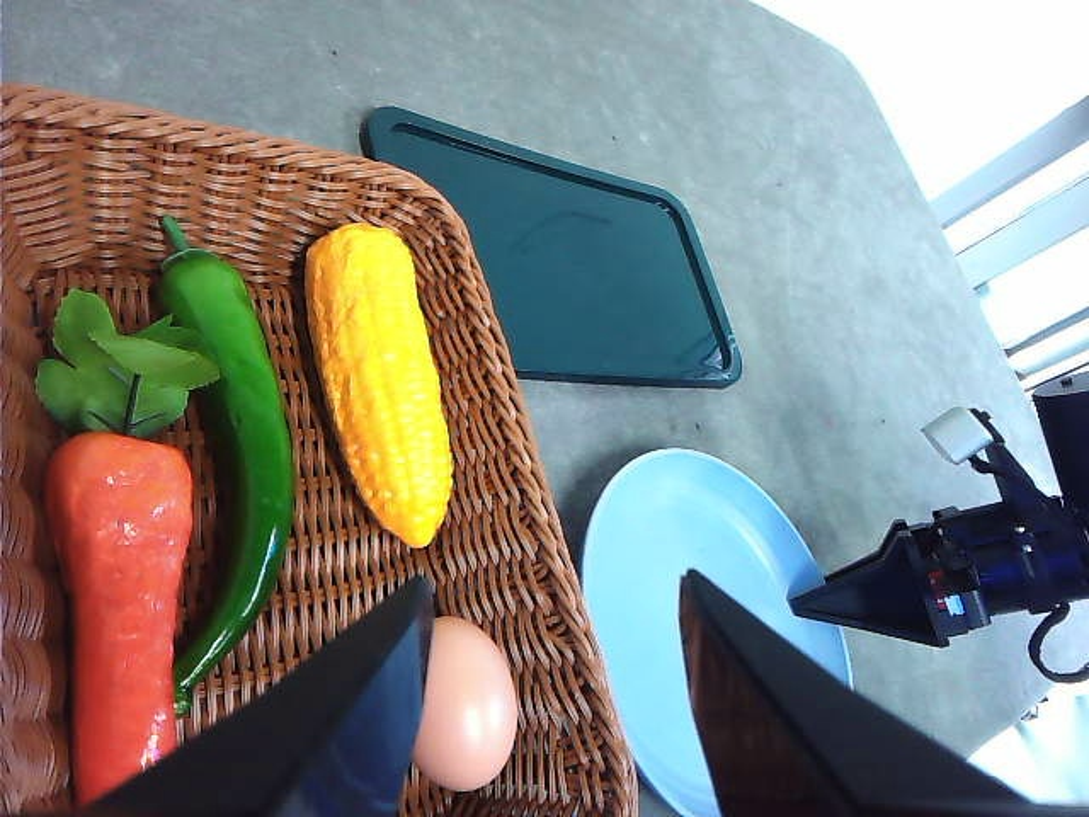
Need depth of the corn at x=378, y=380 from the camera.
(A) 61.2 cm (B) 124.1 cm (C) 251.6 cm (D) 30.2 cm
(D)
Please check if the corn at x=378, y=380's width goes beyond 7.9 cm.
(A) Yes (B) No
(B)
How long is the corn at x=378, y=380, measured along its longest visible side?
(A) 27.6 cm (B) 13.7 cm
(B)
